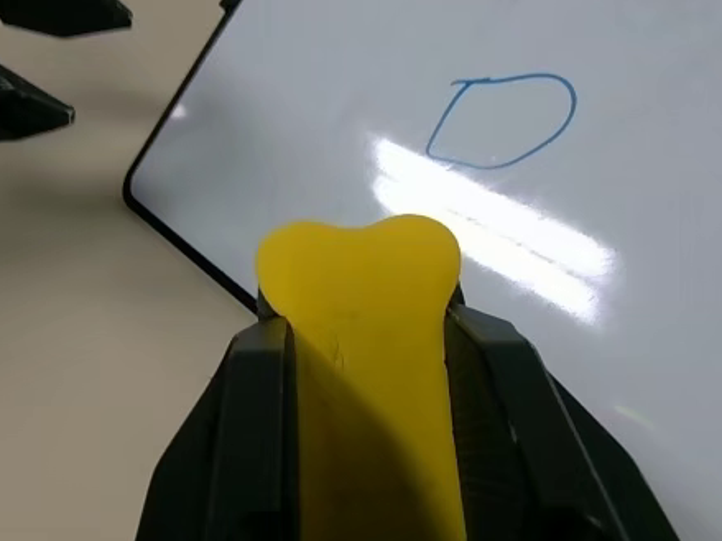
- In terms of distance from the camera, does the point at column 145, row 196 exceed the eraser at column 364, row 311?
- yes
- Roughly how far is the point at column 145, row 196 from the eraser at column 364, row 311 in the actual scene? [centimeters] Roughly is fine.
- 21 centimeters
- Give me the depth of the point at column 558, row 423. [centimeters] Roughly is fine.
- 7 centimeters
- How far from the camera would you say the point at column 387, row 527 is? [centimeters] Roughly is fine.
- 8 centimeters
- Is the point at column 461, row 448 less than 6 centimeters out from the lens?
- no
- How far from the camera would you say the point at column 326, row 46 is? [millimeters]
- 253 millimeters
